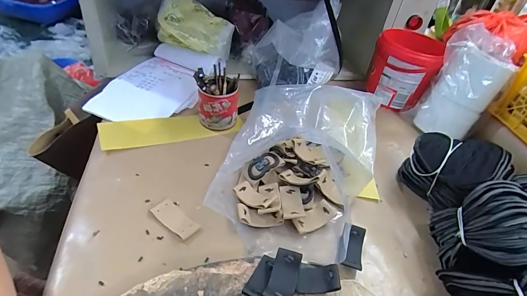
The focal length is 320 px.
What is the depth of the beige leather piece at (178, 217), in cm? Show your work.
Opposite edges: (157, 204), (193, 234)
Real size ≈ 5.8 cm
Apparent size = sqrt((193 - 157)^2 + (234 - 204)^2) = 47 px
Depth = focal length * real size / apparent size = 320 * 5.8 / 47 = 39.5 cm
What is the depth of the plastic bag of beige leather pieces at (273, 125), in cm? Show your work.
Opposite edges: (304, 85), (304, 261)
Real size ≈ 25.6 cm
Apparent size = 261 - 85 = 176 px
Depth = focal length * real size / apparent size = 320 * 25.6 / 176 = 46.5 cm
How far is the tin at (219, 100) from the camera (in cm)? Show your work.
Opposite edges: (218, 62), (218, 130)
Real size ≈ 11.4 cm
Apparent size = 130 - 62 = 68 px
Depth = focal length * real size / apparent size = 320 * 11.4 / 68 = 53.6 cm
